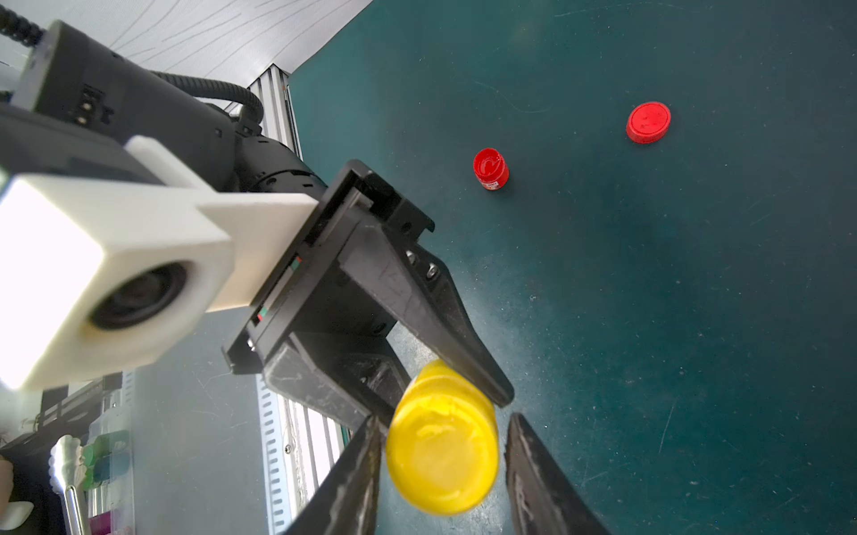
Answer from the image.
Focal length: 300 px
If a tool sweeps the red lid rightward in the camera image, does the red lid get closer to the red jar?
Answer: no
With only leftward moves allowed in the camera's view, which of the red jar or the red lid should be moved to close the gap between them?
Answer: the red lid
